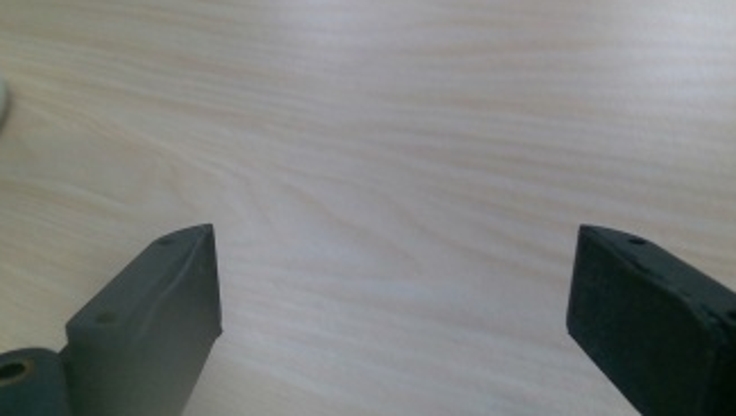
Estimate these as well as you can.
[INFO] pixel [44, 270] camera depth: 198 millimeters.
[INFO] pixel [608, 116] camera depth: 202 millimeters.
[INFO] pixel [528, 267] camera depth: 171 millimeters.
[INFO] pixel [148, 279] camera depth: 76 millimeters.
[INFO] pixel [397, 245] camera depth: 182 millimeters.
